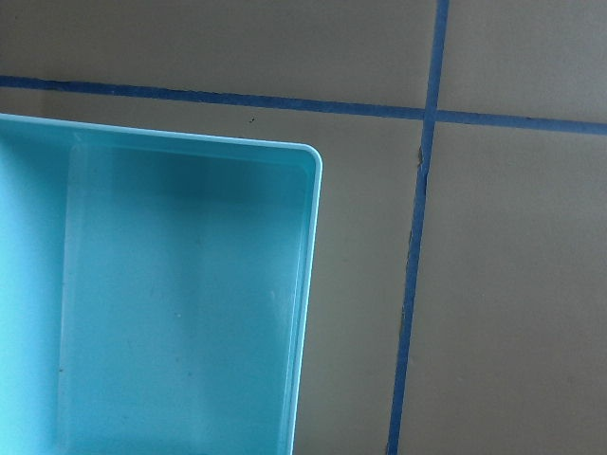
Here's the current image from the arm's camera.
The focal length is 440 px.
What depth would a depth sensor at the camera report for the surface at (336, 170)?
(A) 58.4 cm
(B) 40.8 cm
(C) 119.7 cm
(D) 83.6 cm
(B) 40.8 cm
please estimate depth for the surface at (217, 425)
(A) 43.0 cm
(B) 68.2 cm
(A) 43.0 cm
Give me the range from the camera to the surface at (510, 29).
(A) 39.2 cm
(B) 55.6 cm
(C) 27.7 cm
(A) 39.2 cm
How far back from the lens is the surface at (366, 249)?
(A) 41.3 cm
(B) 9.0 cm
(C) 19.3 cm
(A) 41.3 cm
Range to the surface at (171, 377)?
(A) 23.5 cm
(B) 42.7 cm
(B) 42.7 cm
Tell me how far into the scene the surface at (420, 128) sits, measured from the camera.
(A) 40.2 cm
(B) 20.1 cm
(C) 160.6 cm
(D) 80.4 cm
(A) 40.2 cm
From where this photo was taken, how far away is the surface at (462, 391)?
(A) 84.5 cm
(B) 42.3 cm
(B) 42.3 cm
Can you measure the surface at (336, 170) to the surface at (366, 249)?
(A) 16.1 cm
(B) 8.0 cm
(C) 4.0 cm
(B) 8.0 cm
